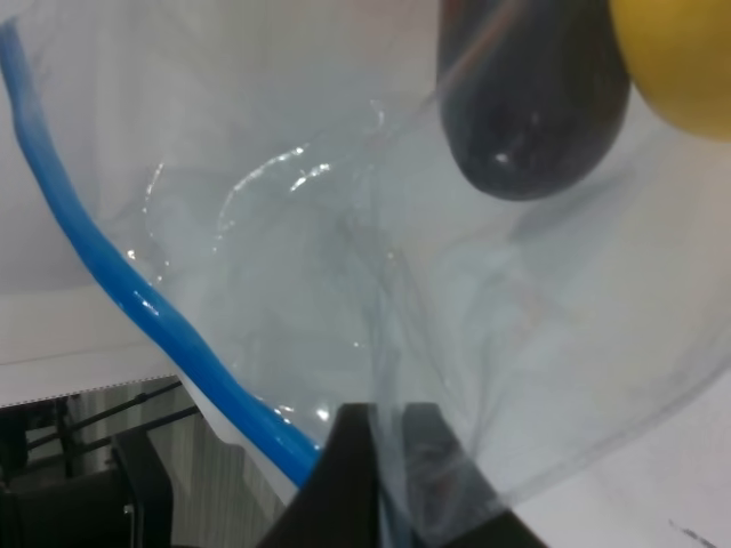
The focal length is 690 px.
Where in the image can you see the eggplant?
[531,103]

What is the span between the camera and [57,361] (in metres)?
1.36

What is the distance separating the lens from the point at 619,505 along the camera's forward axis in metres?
0.25

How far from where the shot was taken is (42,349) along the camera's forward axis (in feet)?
4.41

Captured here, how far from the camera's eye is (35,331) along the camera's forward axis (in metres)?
1.31
